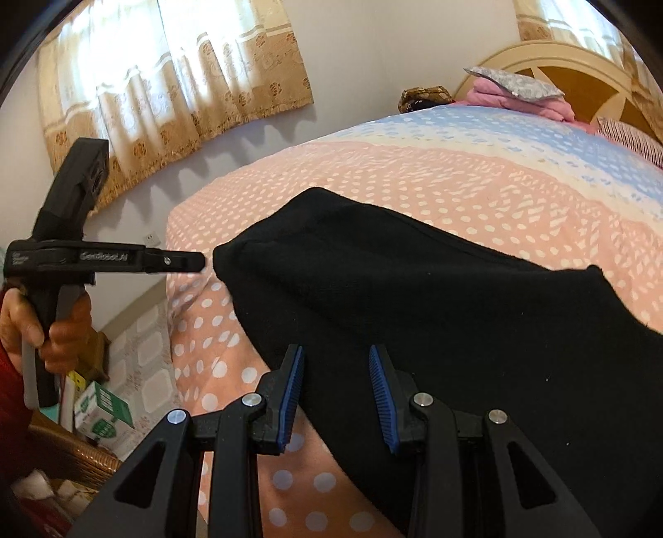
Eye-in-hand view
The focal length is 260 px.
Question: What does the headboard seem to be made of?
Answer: Wood

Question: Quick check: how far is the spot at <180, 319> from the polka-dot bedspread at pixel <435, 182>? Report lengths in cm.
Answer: 29.3 centimeters.

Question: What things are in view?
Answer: A bed with a dotted cover, a dark garment, pillows, curtains, a hand holding a gripper device, and a box on the floor side.

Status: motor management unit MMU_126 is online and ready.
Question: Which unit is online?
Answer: MMU_126

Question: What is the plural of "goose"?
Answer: Geese

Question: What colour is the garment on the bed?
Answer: Black

